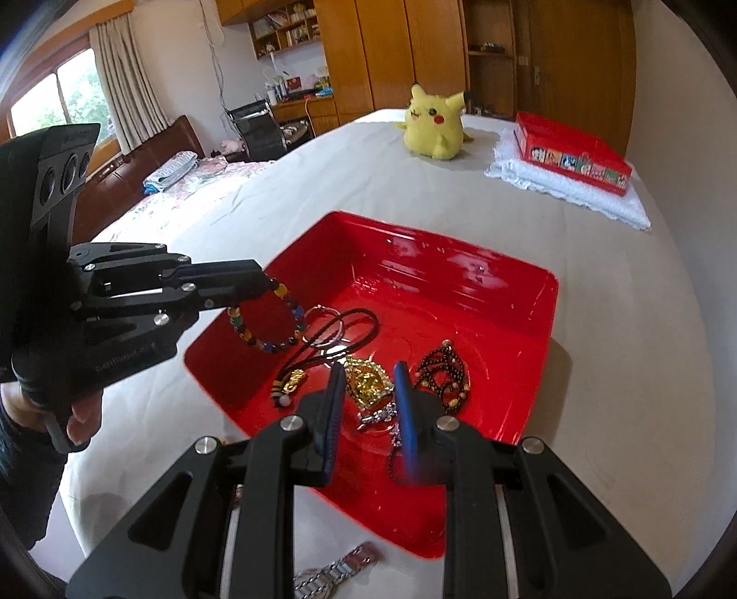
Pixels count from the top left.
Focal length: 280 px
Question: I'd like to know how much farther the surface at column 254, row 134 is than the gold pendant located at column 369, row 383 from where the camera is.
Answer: 1880 mm more distance.

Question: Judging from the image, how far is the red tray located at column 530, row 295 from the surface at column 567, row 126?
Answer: Somewhere around 614 mm.

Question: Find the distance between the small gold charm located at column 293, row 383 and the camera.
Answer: 245 mm, roughly.

